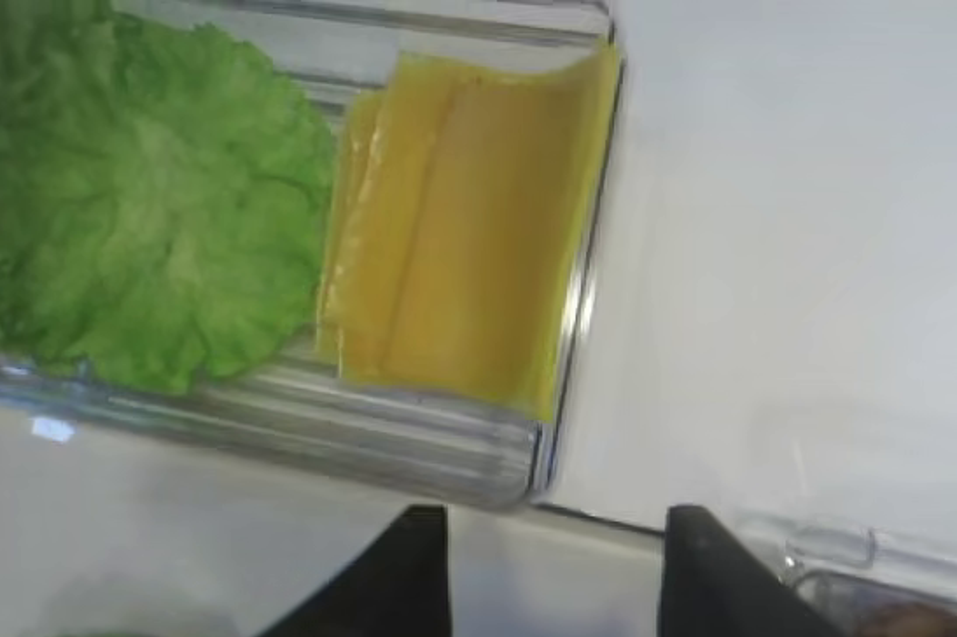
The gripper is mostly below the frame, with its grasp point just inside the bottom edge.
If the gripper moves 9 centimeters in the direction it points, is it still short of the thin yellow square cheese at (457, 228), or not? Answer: Yes.
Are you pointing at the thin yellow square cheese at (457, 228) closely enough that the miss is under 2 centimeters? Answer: No.
